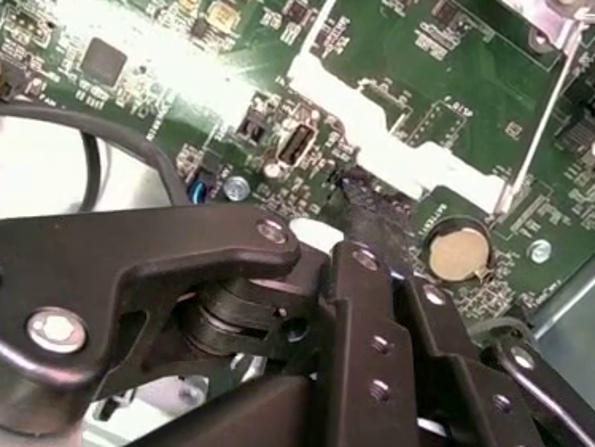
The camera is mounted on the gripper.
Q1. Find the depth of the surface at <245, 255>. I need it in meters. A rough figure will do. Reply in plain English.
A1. Seen from the camera, the surface at <245, 255> lies at a depth of 0.11 m.

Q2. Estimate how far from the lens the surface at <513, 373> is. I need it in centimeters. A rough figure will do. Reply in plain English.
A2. The camera is separated from the surface at <513, 373> by 11 cm.

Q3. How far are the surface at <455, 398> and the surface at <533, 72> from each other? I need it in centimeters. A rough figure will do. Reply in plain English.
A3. Straight-line distance, the surface at <455, 398> to the surface at <533, 72>: 12 cm.

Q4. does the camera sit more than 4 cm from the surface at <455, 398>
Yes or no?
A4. Yes.

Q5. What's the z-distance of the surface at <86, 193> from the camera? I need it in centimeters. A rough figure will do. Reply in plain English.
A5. Looking through the camera, the surface at <86, 193> is about 21 cm away.

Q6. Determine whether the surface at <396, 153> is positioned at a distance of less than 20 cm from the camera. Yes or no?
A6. Yes.

